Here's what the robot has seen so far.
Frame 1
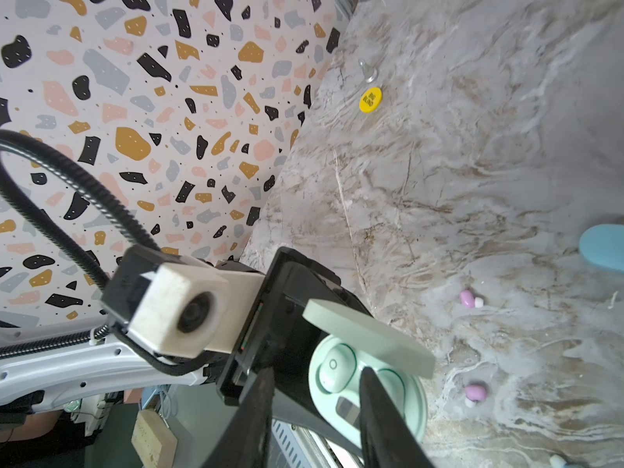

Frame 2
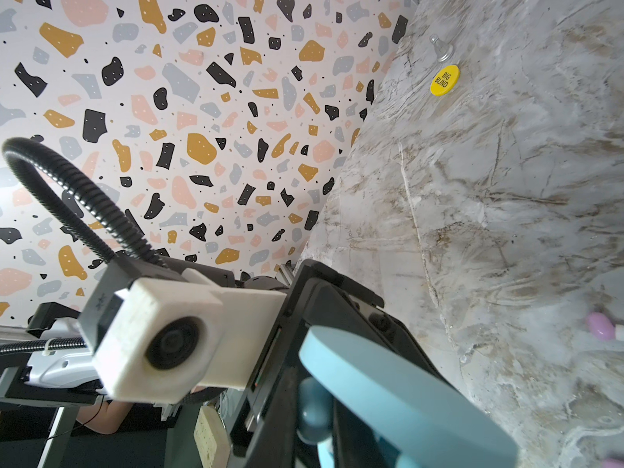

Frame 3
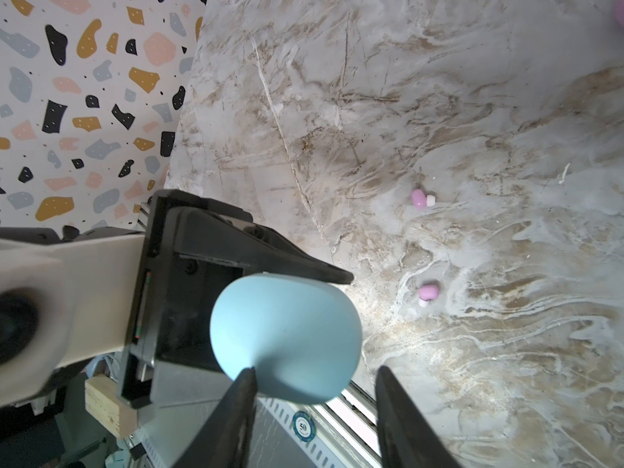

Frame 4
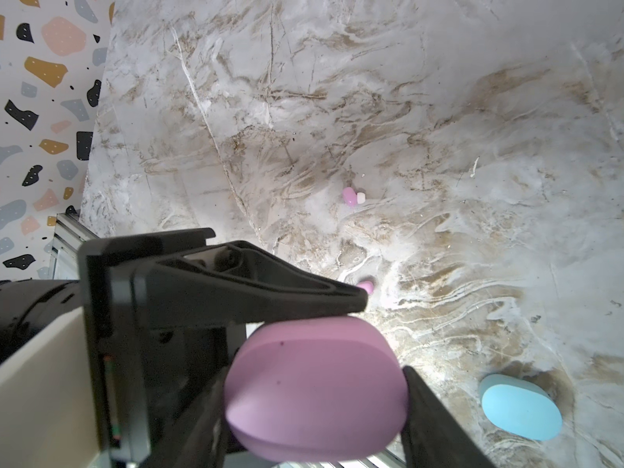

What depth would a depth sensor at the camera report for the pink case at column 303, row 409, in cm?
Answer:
I'd say 8.0 centimeters.
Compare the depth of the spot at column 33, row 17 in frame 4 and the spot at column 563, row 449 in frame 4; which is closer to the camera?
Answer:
The spot at column 563, row 449 in frame 4 sits closer.
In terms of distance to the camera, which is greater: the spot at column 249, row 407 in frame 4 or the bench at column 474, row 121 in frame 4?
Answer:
Farther: the bench at column 474, row 121 in frame 4
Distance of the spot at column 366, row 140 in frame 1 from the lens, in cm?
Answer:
Somewhere near 51.9 centimeters.
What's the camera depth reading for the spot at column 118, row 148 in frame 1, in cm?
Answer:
The camera is 53.7 centimeters from the spot at column 118, row 148 in frame 1.
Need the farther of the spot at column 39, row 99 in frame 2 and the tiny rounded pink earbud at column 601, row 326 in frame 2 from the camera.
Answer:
The spot at column 39, row 99 in frame 2 is the farther one.
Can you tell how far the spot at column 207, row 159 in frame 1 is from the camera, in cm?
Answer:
Looks like 64.2 centimeters.
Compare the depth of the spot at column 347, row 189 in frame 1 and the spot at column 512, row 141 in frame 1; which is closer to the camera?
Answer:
The spot at column 512, row 141 in frame 1, by the look of it.
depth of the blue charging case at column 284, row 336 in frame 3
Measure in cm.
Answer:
It's about 9.5 centimeters away.
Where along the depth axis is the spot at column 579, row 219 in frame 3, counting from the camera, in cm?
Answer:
Estimated at 23.2 centimeters.
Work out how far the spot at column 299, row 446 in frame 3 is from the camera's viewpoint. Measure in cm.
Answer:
About 39.7 centimeters from the camera.
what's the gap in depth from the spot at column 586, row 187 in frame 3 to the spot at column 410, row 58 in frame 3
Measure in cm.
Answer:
I'd say 7.7 centimeters.
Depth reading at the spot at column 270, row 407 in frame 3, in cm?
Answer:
Approximately 42.6 centimeters.
